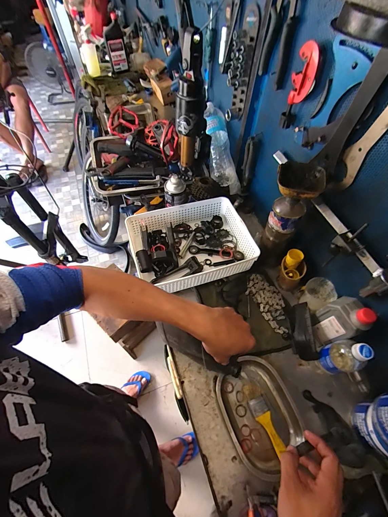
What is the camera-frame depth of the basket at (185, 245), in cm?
68.5
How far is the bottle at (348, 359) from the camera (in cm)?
51.1
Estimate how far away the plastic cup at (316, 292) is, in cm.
60.7
